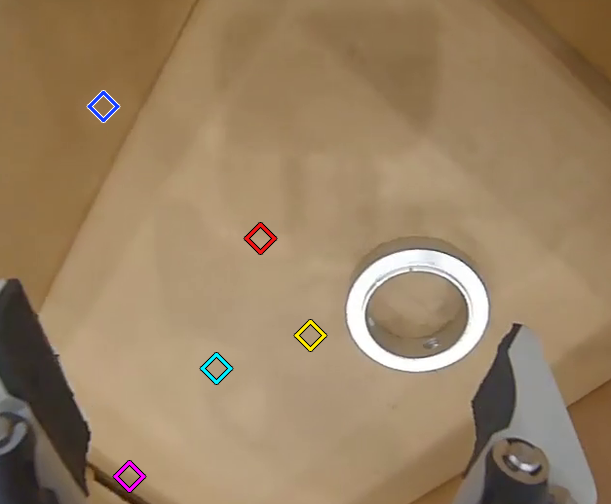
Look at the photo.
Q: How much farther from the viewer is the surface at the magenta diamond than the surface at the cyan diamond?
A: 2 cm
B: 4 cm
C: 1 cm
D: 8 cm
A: B
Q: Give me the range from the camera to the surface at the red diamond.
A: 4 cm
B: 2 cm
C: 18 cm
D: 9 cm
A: C
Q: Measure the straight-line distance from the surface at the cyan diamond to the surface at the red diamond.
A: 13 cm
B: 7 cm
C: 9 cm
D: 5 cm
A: B
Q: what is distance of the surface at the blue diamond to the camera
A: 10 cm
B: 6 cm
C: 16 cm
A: C
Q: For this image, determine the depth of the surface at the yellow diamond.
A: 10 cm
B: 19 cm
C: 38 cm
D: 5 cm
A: B
